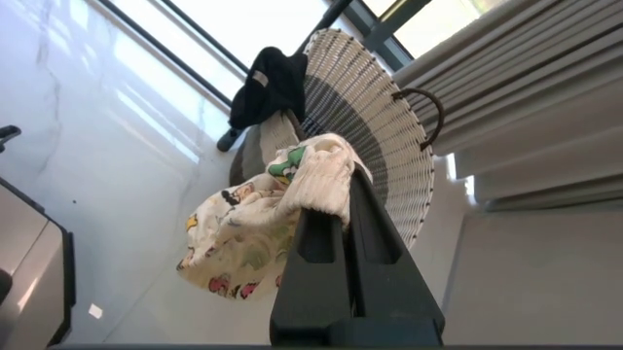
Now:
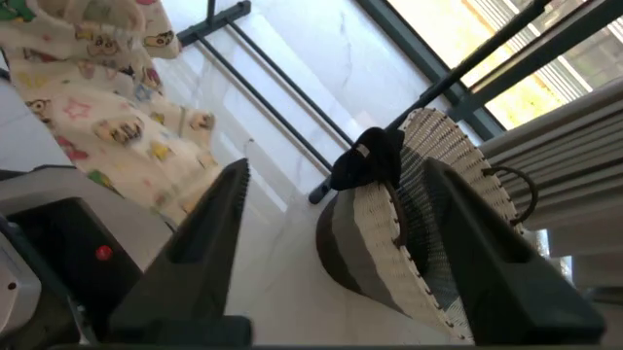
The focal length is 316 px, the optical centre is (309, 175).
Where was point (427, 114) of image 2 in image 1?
[333, 36]
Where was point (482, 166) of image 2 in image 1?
[392, 91]
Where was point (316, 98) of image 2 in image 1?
[212, 30]
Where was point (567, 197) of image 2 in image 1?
[470, 120]
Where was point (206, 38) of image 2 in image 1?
out of view
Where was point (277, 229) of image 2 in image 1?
[185, 184]
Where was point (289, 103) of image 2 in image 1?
[178, 36]
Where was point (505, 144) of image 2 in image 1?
[416, 71]
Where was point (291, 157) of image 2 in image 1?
[189, 100]
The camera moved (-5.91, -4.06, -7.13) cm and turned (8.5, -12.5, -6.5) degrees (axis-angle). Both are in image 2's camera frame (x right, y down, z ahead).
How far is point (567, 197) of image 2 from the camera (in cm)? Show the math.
Match in image 1: (470, 120)
Lens distortion: small
Without the rotation = (470, 120) rotated by (-8.5, 12.5, 6.5) degrees = (570, 188)
Shift in y = 188 - 197 = -9 px, too small to triangulate
Estimated depth ≈ 119.5 cm
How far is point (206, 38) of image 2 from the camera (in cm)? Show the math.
Match in image 1: out of view, so can't triangulate
Estimated depth ≈ 102.6 cm
